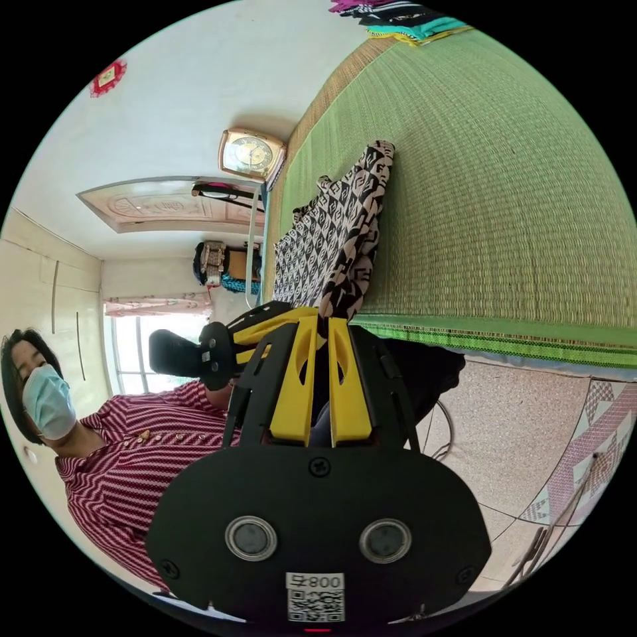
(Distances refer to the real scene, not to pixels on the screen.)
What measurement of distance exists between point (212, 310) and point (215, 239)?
3.802ft

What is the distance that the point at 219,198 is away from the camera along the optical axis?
112.6 centimetres

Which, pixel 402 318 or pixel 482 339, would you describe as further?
pixel 402 318

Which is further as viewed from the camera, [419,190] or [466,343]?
[419,190]

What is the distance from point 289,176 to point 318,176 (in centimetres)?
35.9

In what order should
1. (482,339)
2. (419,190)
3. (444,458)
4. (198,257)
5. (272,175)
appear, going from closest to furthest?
1. (482,339)
2. (419,190)
3. (444,458)
4. (272,175)
5. (198,257)

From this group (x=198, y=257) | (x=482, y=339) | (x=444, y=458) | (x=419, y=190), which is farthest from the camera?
(x=198, y=257)

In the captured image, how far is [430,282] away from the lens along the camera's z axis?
7.63 inches

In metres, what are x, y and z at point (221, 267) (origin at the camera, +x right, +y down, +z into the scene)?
(-1.186, -0.740, 2.099)

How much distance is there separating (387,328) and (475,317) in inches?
4.80

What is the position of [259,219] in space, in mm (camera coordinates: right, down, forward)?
(-622, -1183, 1802)

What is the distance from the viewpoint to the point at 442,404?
0.621 m

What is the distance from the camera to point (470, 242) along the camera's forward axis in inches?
5.74

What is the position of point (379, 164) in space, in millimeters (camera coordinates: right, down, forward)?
(98, -251, 214)

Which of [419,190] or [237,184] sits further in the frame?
[237,184]

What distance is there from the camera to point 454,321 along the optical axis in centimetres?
16.0

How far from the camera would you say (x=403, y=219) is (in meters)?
0.227

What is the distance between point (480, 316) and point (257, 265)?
2556 mm

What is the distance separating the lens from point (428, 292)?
196 millimetres

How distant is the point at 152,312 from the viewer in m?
2.258

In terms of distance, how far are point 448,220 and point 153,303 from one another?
343.6 cm

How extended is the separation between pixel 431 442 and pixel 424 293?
81.4 cm

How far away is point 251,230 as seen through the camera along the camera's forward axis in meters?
1.066
